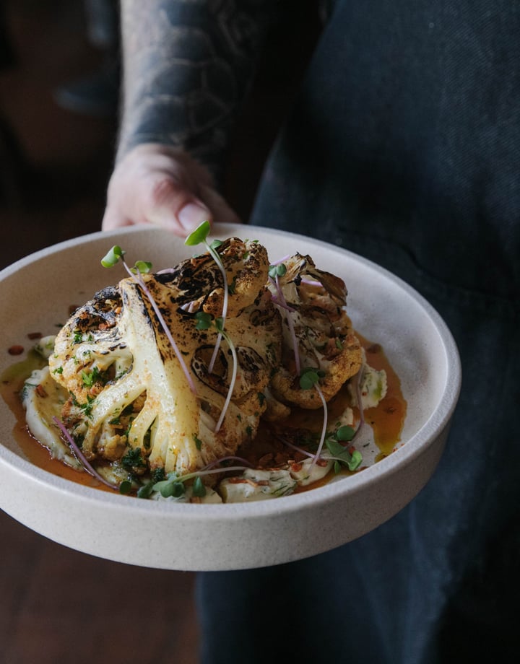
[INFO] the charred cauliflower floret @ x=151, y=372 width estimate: 9.1 centimeters.
